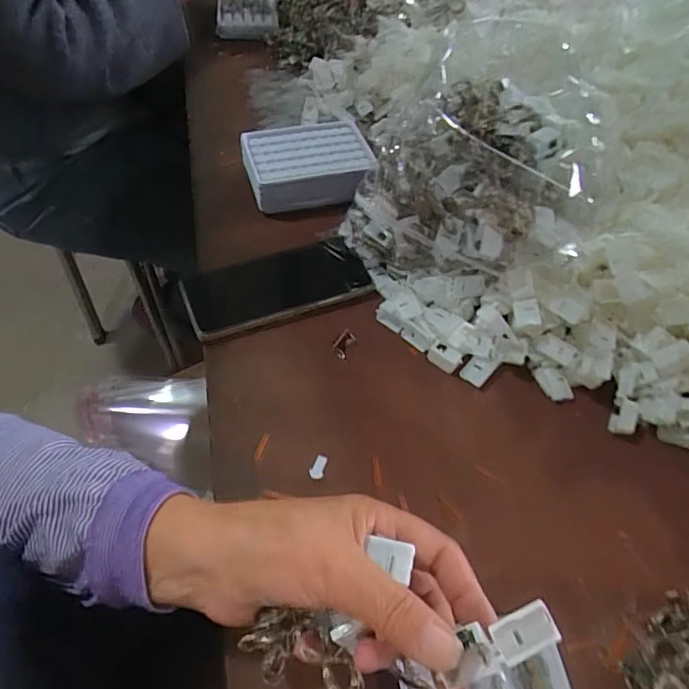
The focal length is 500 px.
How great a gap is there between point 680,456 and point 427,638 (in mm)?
286

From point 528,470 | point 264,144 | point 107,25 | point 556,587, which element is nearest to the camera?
point 556,587

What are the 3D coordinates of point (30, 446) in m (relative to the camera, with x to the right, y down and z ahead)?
(-0.186, 0.061, 0.297)

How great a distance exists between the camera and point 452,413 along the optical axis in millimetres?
400

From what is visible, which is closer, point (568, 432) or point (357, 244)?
point (568, 432)

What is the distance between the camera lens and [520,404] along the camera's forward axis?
408mm

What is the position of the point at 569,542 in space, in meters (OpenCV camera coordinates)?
(0.154, 0.135, 0.342)

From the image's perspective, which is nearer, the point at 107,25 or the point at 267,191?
the point at 267,191

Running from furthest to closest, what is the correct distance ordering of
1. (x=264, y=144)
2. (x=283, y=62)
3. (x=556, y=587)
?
(x=283, y=62), (x=264, y=144), (x=556, y=587)

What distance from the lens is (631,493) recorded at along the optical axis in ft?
1.207

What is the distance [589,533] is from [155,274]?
92.9cm

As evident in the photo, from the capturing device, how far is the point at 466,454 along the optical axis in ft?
1.248

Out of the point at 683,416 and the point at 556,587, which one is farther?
the point at 683,416

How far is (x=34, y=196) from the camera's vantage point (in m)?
0.775

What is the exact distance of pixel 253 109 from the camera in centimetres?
71.1

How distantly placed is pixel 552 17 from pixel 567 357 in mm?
590

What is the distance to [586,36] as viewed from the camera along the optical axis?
62.1cm

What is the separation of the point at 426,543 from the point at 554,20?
2.591 feet

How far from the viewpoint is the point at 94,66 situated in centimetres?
66.7

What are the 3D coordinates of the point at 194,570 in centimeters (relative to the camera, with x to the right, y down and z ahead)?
(-7.1, 10.8, 24.0)

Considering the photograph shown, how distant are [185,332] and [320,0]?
71.7 cm

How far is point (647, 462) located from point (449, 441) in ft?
0.502

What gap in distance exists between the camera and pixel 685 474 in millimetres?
380
